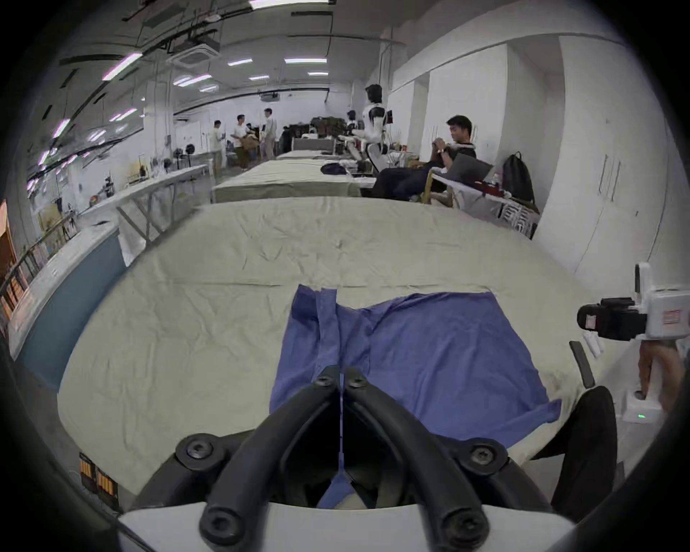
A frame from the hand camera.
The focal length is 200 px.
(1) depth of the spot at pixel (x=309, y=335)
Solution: 33.6 centimetres.
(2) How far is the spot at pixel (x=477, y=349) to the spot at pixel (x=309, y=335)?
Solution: I get 33.0 centimetres.
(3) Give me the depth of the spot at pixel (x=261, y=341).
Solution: 32.9 centimetres from the camera.
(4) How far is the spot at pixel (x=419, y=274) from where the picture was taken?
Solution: That's 52.4 centimetres.
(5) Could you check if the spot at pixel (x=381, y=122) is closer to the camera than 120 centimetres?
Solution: no
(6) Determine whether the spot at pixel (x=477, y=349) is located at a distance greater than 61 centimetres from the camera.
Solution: no
